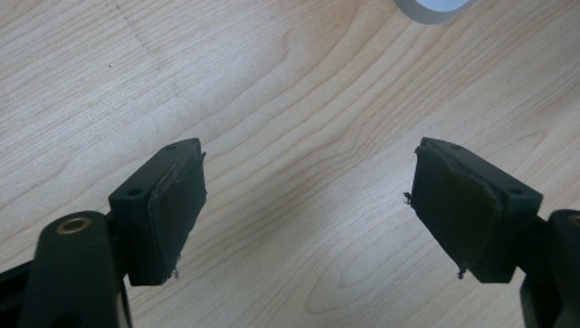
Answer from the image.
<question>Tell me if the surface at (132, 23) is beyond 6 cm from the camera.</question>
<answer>Yes.</answer>
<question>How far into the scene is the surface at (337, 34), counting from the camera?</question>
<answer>Roughly 17.1 cm.</answer>
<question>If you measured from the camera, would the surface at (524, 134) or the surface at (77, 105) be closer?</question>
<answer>The surface at (77, 105) is the nearer one.</answer>
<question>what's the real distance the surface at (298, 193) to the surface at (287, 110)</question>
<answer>It comes to 4.6 cm.</answer>
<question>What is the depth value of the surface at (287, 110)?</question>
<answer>16.3 cm from the camera.</answer>
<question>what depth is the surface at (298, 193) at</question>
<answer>The surface at (298, 193) sits about 15.8 cm away.</answer>
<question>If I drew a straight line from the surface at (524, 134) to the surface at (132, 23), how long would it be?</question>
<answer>It's about 23.4 cm.</answer>
